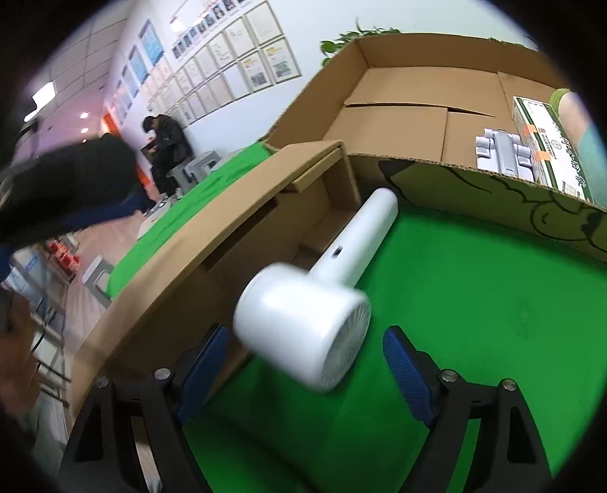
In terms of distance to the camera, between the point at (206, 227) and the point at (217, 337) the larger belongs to the point at (206, 227).
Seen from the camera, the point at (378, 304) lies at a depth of 6 inches.
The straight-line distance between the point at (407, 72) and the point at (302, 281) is 17 inches.
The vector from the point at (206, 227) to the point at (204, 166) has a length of 93 inches.
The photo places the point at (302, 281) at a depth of 5 inches.
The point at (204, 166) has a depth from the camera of 81 inches.
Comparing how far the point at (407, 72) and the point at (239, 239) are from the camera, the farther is the point at (407, 72).
